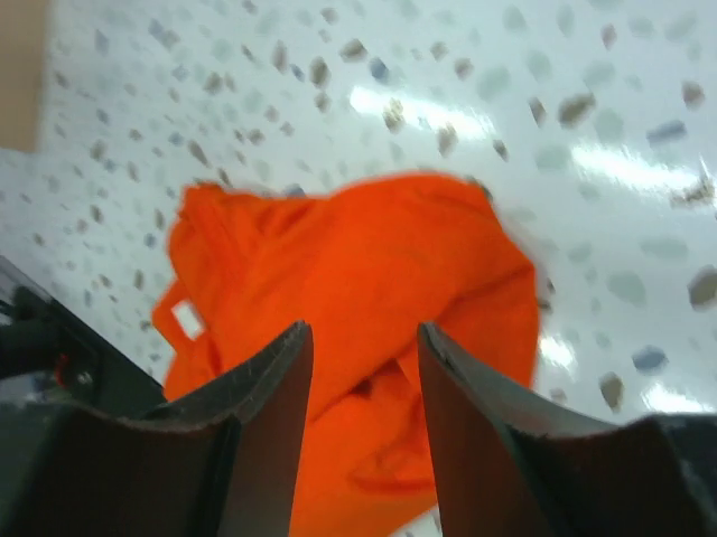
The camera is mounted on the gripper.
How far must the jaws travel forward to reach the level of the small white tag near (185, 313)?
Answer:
0.117 m
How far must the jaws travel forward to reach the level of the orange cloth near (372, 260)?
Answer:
0.092 m
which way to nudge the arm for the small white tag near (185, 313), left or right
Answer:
left
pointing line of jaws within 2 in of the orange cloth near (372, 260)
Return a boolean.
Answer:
false
